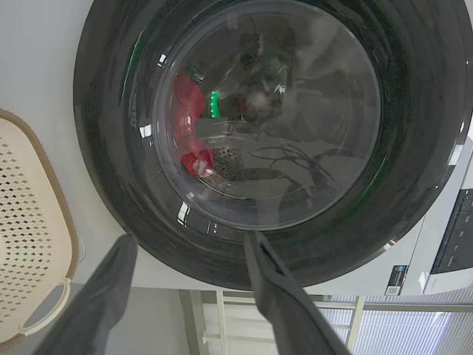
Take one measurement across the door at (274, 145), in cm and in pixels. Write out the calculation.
True size ≈ 43.4 cm
Opposite edges: (80, 145), (455, 145)
Size in the image = 455 − 80 = 375 px
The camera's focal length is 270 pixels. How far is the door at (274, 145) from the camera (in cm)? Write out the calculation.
Distance = focal length × true size / size in the image = 270 × 43.4 / 375 = 31.2 cm
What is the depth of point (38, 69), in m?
0.353
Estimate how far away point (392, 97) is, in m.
0.294
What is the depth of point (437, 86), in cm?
26.4
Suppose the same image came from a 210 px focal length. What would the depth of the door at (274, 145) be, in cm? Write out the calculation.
Distance = focal length × true size / size in the image = 210 × 43.4 / 375 = 24.3 cm
